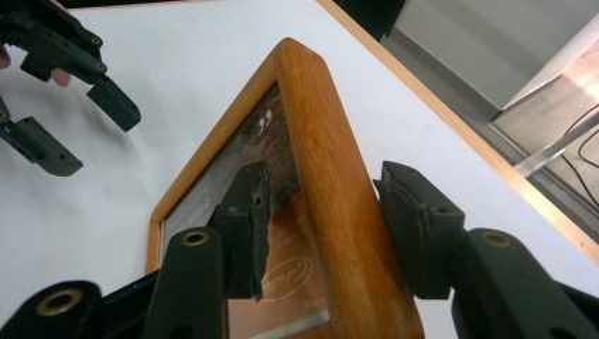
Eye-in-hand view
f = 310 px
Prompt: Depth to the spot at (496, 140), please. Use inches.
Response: The spot at (496, 140) sits about 58.1 in away.

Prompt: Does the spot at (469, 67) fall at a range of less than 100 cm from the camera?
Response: no

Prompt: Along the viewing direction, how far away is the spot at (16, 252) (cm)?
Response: The depth is 20.0 cm.

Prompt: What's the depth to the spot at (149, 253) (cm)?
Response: The spot at (149, 253) sits about 21.2 cm away.

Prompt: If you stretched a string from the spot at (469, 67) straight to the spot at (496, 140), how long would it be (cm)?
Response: Roughly 39.6 cm.

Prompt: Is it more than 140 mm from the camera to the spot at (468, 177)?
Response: yes

